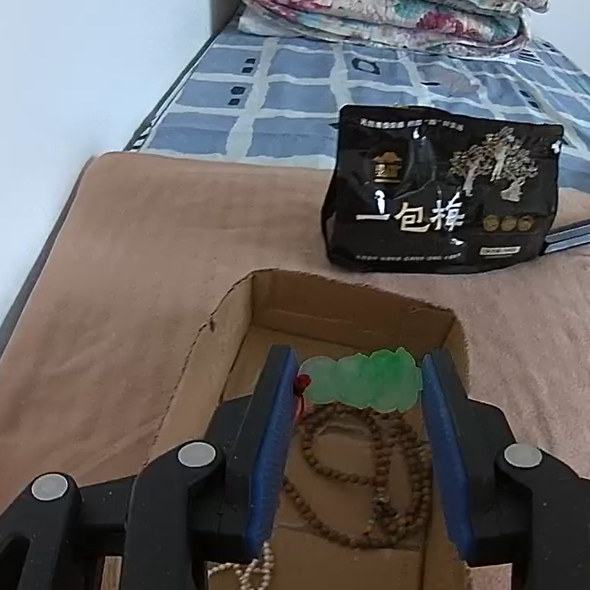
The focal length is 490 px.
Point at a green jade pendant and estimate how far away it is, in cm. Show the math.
Location: (363, 379)
Opposite edges: (359, 353), (363, 408)
Apparent span = sqrt((363 - 359)^2 + (408 - 353)^2) = 55 px
True span ≈ 1.4 cm
Distance = focal length * true span / apparent span = 490 * 1.4 / 55 = 12.5 cm
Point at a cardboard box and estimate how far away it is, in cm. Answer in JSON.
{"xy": [347, 293], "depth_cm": 36.8}
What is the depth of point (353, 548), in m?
0.261
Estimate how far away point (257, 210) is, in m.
0.518
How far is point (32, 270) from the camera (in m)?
0.409
